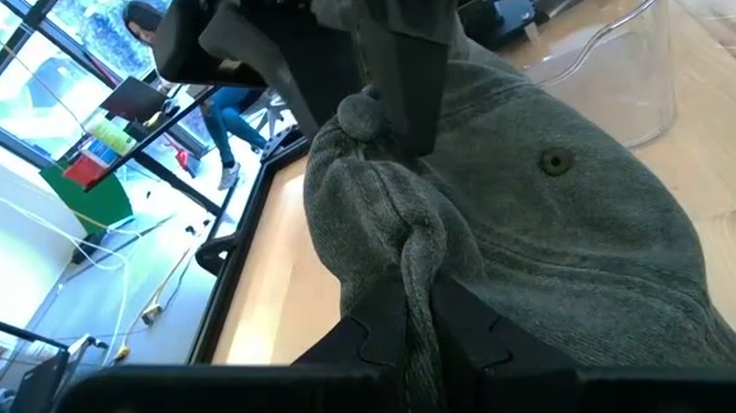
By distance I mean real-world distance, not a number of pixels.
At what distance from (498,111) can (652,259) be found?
63mm

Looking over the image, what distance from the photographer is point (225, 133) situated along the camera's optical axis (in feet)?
9.259

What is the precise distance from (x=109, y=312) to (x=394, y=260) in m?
3.928

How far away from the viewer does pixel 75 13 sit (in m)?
2.986

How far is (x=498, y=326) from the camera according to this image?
0.228 feet

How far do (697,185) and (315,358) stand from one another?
0.943 ft

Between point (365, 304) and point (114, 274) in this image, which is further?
point (114, 274)

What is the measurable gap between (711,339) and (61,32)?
3984 mm

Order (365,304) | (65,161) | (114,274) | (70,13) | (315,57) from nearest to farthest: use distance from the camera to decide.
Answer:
(365,304) → (315,57) → (65,161) → (70,13) → (114,274)

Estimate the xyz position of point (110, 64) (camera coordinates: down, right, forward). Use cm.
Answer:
(-111.1, -201.4, 324.9)

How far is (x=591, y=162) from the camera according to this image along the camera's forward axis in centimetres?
12.6

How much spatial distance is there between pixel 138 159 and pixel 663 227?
3136 millimetres

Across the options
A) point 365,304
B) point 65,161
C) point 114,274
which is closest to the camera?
point 365,304

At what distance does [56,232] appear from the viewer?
13.713 ft

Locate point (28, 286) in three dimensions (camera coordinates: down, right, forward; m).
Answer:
(0.755, -3.209, 3.911)

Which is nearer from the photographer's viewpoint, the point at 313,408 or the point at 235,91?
the point at 313,408

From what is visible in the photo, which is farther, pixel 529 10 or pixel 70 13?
pixel 70 13

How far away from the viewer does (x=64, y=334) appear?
3.615m

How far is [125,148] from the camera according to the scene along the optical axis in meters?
2.334

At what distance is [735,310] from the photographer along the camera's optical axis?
20.2 centimetres

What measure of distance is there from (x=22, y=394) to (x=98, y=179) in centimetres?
152.4

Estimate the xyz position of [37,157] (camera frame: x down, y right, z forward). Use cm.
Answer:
(-44.0, -296.5, 372.6)

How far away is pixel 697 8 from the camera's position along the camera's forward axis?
33.6 centimetres
